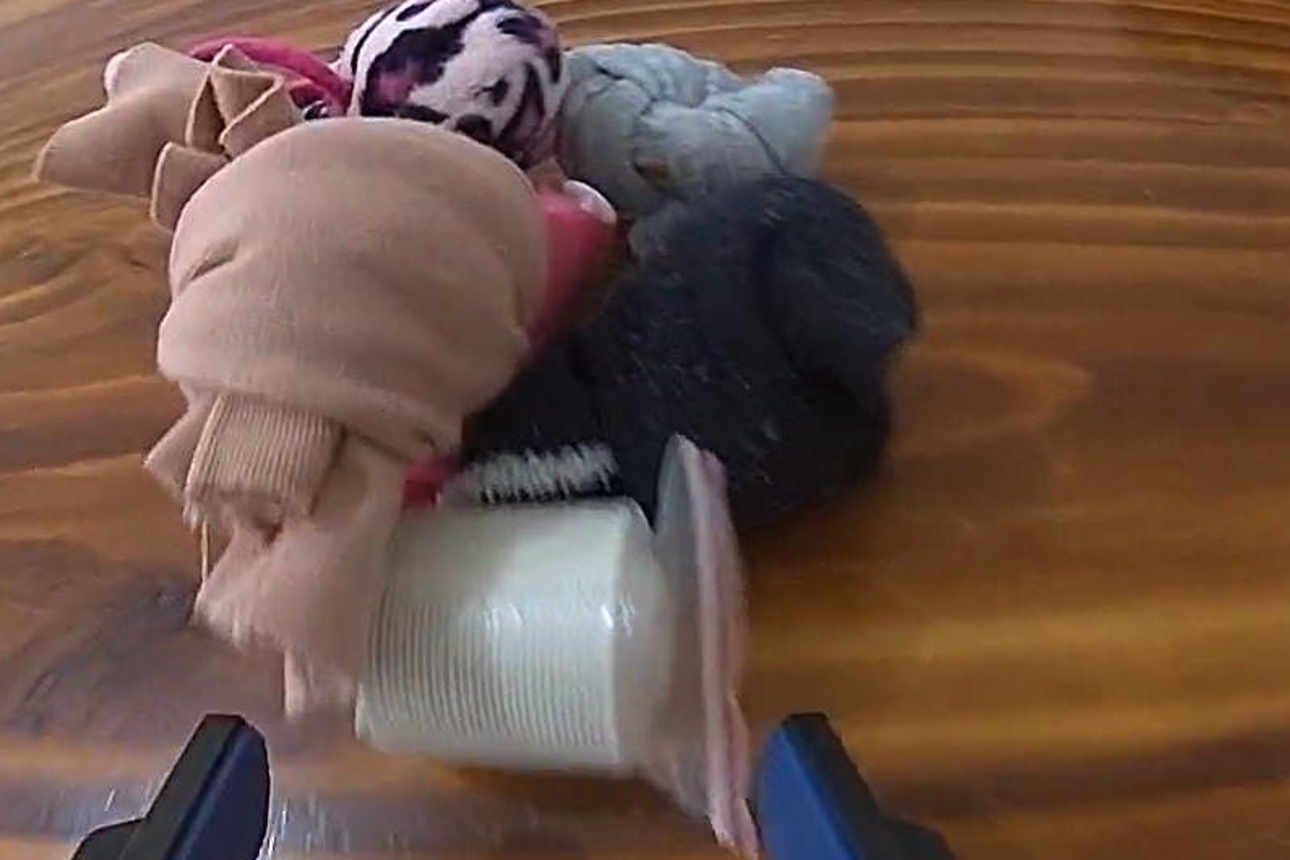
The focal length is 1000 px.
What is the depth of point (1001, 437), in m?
0.16
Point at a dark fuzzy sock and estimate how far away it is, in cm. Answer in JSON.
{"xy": [760, 346], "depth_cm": 12.7}
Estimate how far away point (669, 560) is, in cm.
12.8
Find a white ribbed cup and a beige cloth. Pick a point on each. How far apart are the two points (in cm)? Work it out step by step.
White ribbed cup: at (516, 638), depth ≈ 12.6 cm
Beige cloth: at (338, 297), depth ≈ 11.8 cm
Gap in the image plane ≈ 4.7 cm
Depth gap = 12.6 - 11.8 = 0.8 cm
Distance = √(gap in the image plane² + depth gap²) = √(4.7² + 0.8²) = 4.8 cm
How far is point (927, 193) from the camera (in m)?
0.20
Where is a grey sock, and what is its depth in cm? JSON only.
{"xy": [695, 111], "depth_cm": 17.2}
